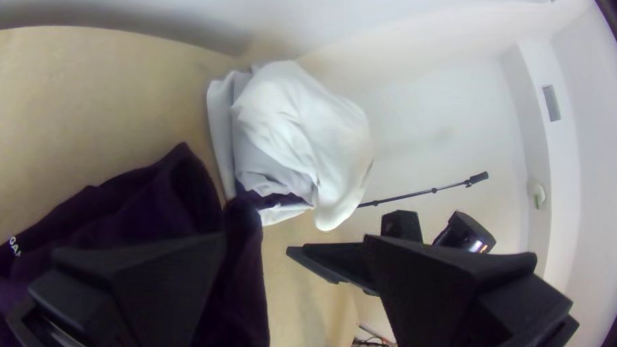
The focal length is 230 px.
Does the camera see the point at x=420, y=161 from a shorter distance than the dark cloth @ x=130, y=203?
no
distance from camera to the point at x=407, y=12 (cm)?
About 60.9 centimetres.
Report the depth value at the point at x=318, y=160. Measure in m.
Around 0.313 metres.
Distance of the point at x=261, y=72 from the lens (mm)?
Somewhere near 290 millimetres.
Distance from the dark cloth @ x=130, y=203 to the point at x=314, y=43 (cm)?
roughly 80.5 centimetres
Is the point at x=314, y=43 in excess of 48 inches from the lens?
no
